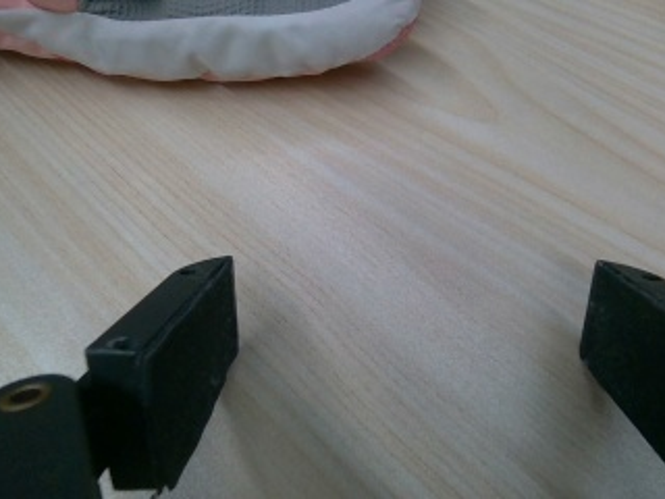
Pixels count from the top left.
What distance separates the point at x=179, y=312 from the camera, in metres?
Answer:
0.069
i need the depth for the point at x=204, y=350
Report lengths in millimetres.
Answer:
75
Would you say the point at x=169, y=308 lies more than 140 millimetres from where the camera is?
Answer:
No.
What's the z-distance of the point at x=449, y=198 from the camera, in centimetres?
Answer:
12.2
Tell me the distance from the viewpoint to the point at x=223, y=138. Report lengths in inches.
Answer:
5.4
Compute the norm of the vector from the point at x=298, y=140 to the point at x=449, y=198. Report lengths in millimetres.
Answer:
48
